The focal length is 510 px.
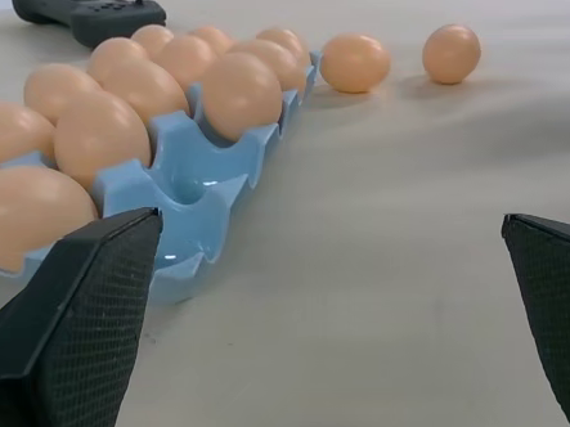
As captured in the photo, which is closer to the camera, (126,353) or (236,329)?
(126,353)

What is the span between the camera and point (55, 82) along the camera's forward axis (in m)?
0.245

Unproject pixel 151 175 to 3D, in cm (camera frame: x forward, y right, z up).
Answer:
(21.4, -5.6, 1.6)

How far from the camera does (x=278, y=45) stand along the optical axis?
0.290 metres

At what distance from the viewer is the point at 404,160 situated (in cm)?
27.3

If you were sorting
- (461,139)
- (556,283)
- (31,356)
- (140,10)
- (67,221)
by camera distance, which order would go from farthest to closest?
(140,10)
(461,139)
(67,221)
(556,283)
(31,356)

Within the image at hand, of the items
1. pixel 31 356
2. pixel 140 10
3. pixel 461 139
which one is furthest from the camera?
pixel 140 10

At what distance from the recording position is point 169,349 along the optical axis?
0.174 m

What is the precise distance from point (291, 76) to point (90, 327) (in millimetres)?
232

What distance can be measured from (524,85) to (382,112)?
0.118 m

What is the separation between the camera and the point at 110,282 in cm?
7.7

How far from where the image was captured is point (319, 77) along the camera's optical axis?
37.0 centimetres

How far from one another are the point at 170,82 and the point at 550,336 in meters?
0.215

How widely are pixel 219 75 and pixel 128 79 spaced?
0.045 m

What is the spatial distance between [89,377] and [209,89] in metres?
0.193

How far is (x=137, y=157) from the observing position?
215 millimetres

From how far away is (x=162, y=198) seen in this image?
0.644 feet

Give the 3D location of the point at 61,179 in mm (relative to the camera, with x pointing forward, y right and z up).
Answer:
(181, -80, 12)

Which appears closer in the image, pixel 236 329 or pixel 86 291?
pixel 86 291

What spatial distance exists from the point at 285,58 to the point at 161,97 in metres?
0.077

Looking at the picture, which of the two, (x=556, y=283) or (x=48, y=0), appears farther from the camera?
(x=48, y=0)

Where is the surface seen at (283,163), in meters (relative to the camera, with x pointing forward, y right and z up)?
(0.277, -0.001, 0.027)

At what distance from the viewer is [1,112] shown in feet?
0.690
